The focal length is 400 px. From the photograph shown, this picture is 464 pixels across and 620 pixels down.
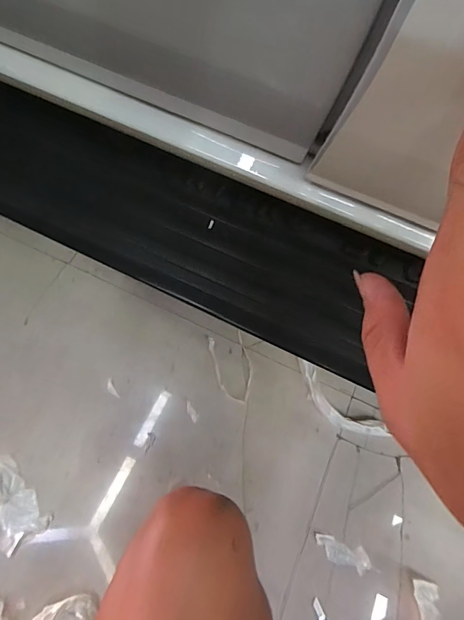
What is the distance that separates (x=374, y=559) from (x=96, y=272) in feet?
2.277

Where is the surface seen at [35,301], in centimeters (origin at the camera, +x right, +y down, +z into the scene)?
(-38.8, -1.9, 78.7)

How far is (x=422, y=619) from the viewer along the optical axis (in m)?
0.630

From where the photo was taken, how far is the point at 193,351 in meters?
0.752

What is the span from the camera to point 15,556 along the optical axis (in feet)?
2.050

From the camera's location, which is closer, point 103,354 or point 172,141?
point 172,141

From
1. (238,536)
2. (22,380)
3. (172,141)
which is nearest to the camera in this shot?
(172,141)

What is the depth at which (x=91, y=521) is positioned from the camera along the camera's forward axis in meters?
0.653

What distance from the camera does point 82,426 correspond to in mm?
698

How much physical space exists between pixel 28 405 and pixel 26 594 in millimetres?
275

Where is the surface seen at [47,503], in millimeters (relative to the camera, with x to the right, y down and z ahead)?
(-292, 304, 655)

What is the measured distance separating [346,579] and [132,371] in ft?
1.546

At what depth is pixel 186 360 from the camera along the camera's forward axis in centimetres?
74.8

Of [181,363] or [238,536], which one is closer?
[238,536]

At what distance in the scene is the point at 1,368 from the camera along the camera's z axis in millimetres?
747

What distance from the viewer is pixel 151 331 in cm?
75.7

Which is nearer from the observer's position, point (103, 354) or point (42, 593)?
point (42, 593)

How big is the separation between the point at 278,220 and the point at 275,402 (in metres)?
0.413

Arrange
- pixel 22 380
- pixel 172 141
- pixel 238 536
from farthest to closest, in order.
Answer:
pixel 22 380, pixel 238 536, pixel 172 141

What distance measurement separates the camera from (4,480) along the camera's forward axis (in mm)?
658

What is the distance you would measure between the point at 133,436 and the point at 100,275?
316 mm

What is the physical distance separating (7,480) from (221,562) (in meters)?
0.450

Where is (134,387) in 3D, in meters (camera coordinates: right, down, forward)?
(-0.174, 0.136, 0.727)
